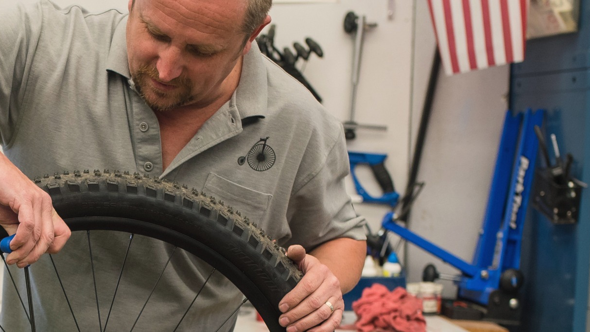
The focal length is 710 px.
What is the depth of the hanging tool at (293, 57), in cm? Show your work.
Edge pixels: (256, 42), (322, 99)
Real span parallel to the image plane ≈ 30.0 cm
Span in the image = √((322 - 256)² + (99 - 42)²) = 87 px
Depth = focal length · real span / span in the image = 710 · 30.0 / 87 = 244.8 cm
